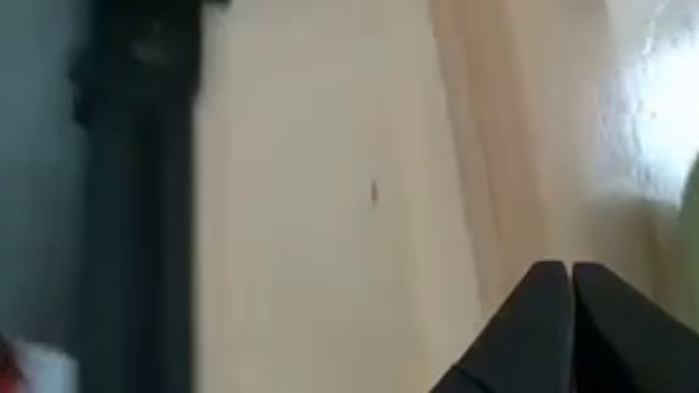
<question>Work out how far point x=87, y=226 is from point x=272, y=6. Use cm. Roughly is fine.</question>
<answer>8 cm.</answer>
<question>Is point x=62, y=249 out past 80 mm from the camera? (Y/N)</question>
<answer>Y.</answer>
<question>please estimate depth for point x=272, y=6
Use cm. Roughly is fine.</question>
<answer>22 cm.</answer>
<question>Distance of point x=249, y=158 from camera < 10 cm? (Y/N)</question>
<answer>N.</answer>
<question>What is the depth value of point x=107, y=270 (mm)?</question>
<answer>182 mm.</answer>
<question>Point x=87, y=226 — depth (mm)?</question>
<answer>185 mm.</answer>
